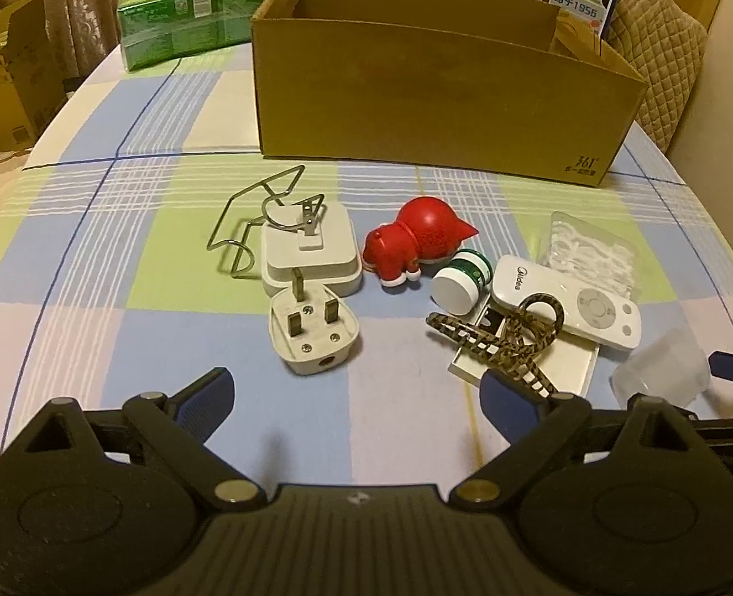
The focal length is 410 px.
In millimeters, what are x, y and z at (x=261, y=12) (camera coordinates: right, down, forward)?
(-78, -210, 245)

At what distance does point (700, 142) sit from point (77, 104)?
1.26 metres

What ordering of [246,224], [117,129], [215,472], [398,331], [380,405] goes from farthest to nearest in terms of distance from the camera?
[117,129], [246,224], [398,331], [380,405], [215,472]

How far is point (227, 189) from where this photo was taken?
1.032ft

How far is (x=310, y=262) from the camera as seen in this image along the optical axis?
24.4 centimetres

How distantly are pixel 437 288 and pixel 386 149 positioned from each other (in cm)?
14.6

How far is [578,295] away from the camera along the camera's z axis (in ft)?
0.83

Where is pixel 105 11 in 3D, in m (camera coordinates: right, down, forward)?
(-1.018, -1.098, 1.070)

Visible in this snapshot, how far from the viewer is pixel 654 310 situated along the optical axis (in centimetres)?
28.3

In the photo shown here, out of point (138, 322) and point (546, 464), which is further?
point (138, 322)

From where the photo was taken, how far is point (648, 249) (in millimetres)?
325

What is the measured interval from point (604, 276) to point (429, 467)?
187 millimetres

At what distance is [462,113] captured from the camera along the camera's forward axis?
0.989 feet

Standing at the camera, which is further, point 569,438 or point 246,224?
point 246,224

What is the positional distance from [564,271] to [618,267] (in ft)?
0.16

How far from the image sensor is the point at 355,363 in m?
0.24

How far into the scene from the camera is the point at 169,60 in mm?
443

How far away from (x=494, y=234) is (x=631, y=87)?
0.18m

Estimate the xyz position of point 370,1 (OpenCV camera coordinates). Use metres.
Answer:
(0.006, -0.339, 0.387)

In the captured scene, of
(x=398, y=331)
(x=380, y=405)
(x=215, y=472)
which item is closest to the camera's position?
(x=215, y=472)

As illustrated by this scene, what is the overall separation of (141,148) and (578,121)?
15.97 inches

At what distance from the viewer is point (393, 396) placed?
0.23 meters
